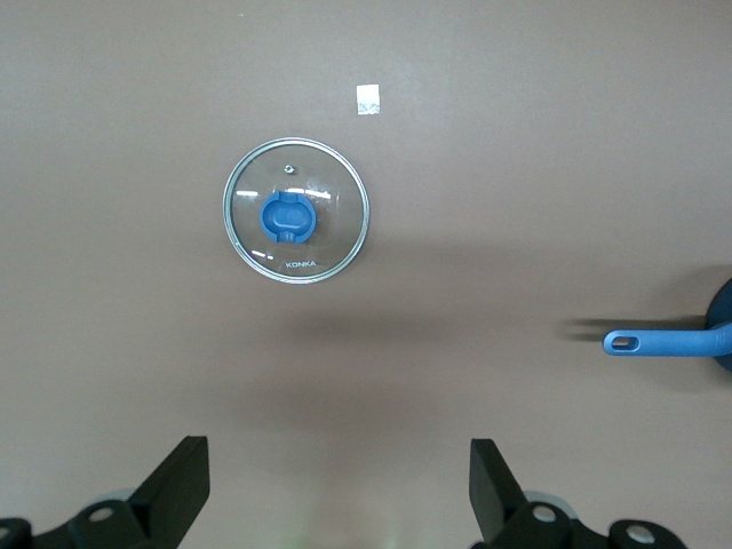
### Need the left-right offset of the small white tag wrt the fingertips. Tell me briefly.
Estimate: 0.8 cm to the right.

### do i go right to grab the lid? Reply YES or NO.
NO.

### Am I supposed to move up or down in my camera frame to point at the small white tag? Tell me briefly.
Nudge it up.

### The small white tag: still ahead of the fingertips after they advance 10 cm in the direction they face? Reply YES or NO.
YES.

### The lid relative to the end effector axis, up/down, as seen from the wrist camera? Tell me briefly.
12.0 cm up relative to the gripper axis.

